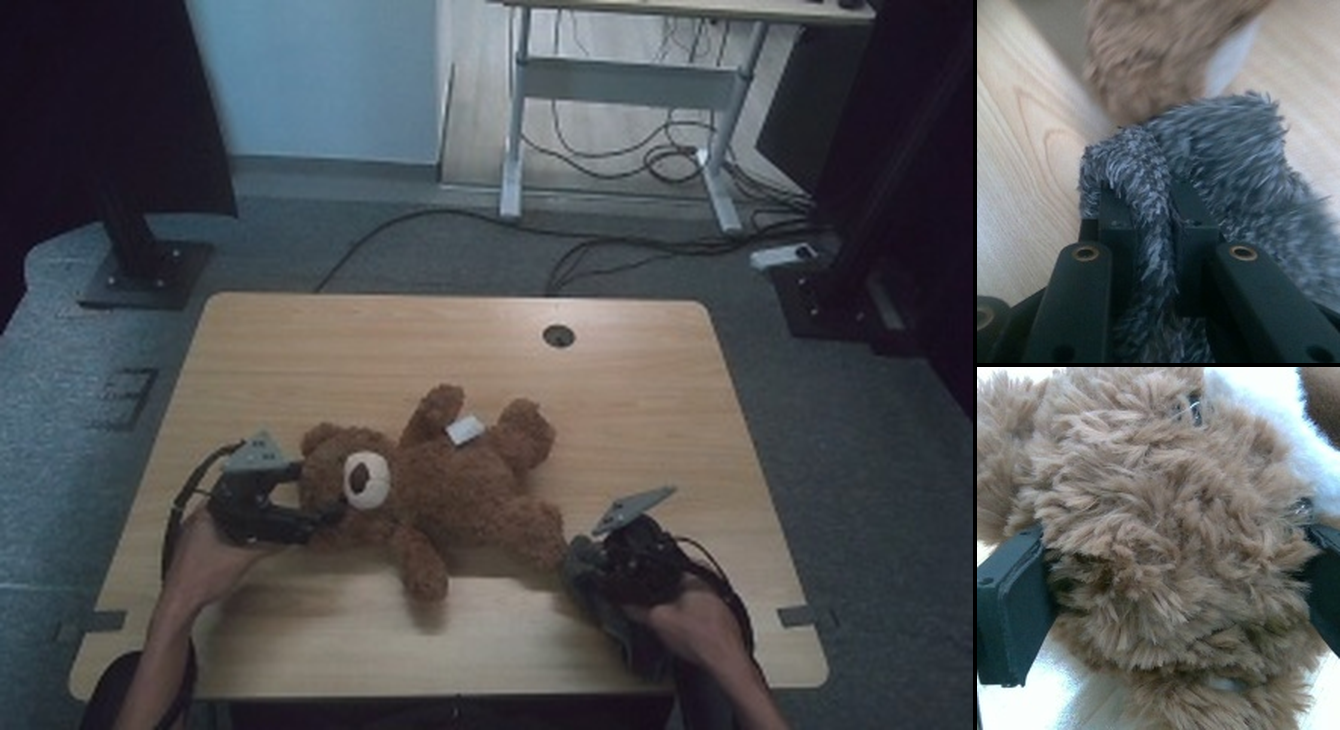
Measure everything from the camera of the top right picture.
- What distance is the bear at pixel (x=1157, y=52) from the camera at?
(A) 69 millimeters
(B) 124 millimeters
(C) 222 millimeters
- (B)
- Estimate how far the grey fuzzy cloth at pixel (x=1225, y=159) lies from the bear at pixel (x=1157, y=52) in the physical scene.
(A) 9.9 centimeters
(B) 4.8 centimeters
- (B)
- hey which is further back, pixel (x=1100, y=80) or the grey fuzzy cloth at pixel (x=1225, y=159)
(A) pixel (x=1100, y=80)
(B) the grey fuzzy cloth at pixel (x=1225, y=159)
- (A)
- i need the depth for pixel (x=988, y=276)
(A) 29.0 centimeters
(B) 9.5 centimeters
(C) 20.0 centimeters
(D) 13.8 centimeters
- (D)
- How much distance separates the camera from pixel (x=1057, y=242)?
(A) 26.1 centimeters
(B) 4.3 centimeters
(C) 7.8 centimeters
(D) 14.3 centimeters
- (D)
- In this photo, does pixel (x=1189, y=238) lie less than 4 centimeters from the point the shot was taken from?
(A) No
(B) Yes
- (A)
